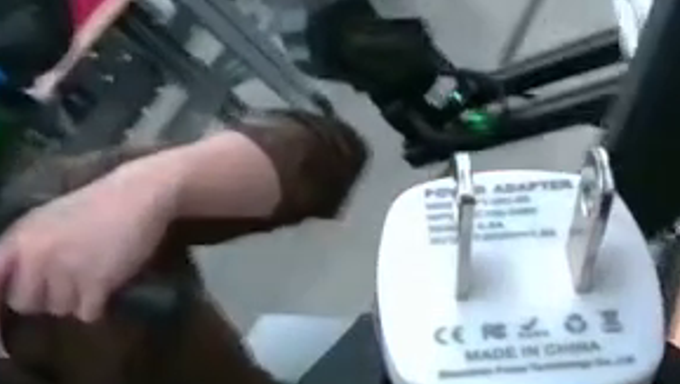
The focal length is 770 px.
The photo places point (676, 85) at a depth of 8.9 cm.
From the viewpoint of this photo, the white two-prong plug adapter near (518, 323) is 7.6 cm away.
In the depth comparison of point (521, 290) and point (198, 95), the closer one is point (521, 290).
Relative to the camera, point (457, 116) is deeper than point (542, 352) by 51.3 cm.
In camera coordinates, point (283, 272) has a depth of 286.0 cm.
The camera sees point (335, 239) at a depth of 273.6 cm.
